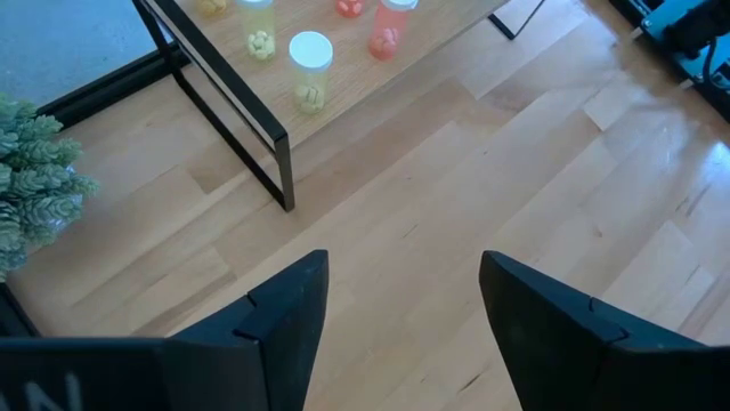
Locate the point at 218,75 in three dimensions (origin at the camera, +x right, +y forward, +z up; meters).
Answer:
(-0.106, 0.262, 0.095)

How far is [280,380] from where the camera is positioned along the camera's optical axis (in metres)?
0.071

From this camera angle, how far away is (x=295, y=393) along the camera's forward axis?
8.2 centimetres

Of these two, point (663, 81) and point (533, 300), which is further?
point (663, 81)

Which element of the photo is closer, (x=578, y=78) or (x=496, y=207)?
(x=496, y=207)

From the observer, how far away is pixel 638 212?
0.490 metres

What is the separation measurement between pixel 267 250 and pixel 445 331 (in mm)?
212

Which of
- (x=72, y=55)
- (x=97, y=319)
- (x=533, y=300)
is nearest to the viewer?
(x=533, y=300)

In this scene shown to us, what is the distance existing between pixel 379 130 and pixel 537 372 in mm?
406

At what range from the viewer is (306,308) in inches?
3.38

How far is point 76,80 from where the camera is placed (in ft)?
1.350

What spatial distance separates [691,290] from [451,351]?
339mm

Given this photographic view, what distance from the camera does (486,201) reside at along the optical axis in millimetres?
456

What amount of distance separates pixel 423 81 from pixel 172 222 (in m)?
0.350

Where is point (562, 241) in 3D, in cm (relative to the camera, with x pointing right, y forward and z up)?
(24.3, 45.8, -4.0)

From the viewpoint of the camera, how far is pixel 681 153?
533 mm

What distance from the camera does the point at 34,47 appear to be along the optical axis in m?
0.415

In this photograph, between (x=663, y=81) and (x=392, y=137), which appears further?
(x=663, y=81)

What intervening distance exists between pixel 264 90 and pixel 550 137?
39.4 centimetres

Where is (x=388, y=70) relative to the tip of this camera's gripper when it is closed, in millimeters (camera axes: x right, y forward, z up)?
(7, 201, 136)

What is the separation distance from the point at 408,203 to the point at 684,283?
0.377 m

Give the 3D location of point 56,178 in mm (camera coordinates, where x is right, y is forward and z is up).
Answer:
(-250, 293, 24)

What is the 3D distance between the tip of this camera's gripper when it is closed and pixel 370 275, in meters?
0.303

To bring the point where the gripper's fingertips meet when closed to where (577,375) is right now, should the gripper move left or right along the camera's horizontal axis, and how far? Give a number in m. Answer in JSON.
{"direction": "right", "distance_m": 0.026}

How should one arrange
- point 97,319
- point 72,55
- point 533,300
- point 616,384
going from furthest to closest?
point 72,55 > point 97,319 > point 533,300 > point 616,384

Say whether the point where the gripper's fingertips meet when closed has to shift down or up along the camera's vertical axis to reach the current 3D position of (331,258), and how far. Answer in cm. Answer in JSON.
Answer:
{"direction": "down", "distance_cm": 3.5}

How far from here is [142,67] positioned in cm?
42.5
